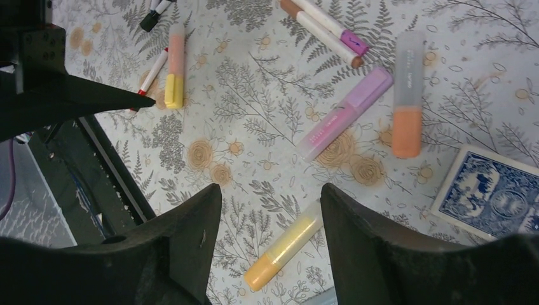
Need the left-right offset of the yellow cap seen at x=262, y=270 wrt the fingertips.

left by 0.9 centimeters

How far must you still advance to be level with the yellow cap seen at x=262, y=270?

about 1.1 centimeters

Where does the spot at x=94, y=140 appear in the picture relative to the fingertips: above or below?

above

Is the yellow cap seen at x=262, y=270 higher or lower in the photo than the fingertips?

lower

